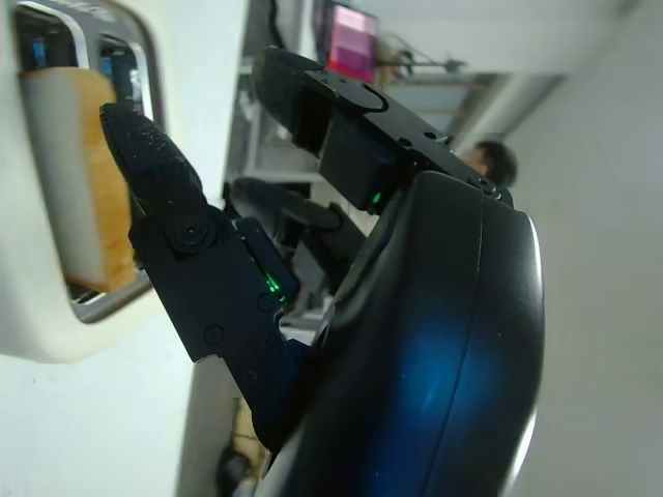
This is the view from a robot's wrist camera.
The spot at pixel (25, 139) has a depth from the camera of 11 centimeters.
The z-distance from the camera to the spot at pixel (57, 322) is 13 centimeters.
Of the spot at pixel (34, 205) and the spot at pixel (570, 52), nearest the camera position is the spot at pixel (34, 205).
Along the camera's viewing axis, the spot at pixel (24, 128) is 11 centimeters out.
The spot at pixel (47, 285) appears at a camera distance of 13 centimeters.
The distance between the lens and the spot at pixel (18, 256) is 12 centimeters.
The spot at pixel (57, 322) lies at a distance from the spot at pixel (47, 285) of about 2 centimeters.
